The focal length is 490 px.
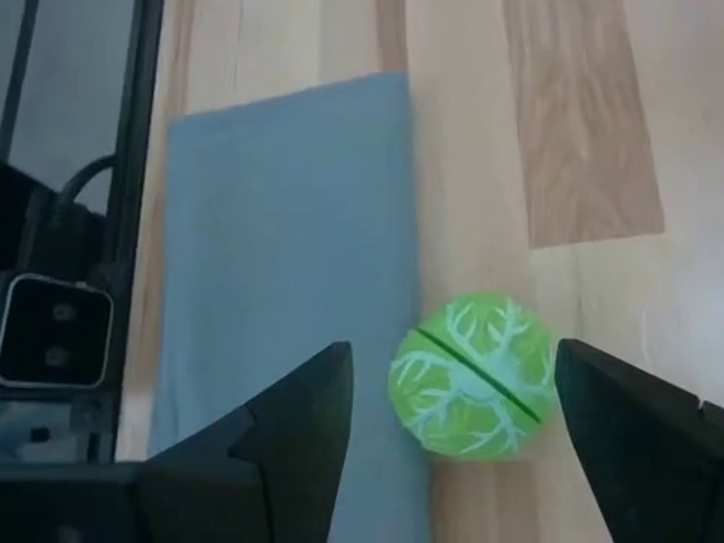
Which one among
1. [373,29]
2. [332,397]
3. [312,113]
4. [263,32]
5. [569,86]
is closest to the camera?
[332,397]

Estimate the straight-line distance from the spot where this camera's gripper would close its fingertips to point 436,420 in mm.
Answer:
37

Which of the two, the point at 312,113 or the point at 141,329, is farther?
the point at 141,329

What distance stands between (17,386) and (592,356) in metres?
0.201

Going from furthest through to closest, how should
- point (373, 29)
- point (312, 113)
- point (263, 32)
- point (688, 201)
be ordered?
point (263, 32) → point (373, 29) → point (312, 113) → point (688, 201)

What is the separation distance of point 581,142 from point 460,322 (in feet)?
0.306

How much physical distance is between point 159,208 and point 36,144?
4.32 inches

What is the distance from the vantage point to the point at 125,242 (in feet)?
0.832

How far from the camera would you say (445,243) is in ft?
0.625

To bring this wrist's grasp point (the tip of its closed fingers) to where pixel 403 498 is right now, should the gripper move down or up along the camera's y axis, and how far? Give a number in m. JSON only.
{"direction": "down", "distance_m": 0.058}

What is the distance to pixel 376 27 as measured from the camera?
0.231m

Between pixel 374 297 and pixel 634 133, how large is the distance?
0.114 meters

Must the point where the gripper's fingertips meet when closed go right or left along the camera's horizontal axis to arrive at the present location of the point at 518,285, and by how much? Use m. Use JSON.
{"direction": "right", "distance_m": 0.037}

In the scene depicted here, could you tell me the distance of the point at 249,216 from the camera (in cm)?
21.0

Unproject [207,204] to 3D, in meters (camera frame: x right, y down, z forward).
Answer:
(-0.066, -0.029, 0.218)

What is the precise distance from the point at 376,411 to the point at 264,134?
0.412ft

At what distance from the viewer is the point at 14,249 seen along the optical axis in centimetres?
21.7

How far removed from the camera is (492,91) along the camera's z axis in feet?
0.654

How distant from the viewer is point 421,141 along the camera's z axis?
206 mm

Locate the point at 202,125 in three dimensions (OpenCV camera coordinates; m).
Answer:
(-0.071, -0.065, 0.226)

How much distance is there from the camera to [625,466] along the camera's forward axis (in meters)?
0.073

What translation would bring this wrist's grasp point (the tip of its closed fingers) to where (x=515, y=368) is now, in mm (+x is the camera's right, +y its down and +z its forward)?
(22, 8, 26)

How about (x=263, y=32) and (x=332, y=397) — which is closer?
(x=332, y=397)

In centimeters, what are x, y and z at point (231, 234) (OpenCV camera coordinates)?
(-5.4, -1.5, 21.1)

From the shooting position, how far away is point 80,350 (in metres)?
0.215

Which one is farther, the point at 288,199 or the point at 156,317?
the point at 156,317

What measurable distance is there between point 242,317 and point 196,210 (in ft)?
0.176
